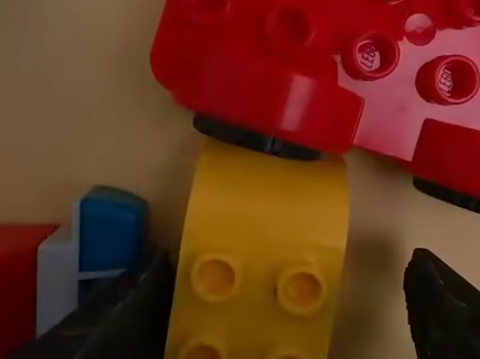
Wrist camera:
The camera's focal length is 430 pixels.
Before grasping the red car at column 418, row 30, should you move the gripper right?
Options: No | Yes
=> Yes
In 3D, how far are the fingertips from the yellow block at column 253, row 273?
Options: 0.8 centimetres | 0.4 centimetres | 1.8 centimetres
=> 1.8 centimetres
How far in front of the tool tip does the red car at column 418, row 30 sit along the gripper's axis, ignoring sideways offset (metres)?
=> 0.011 metres
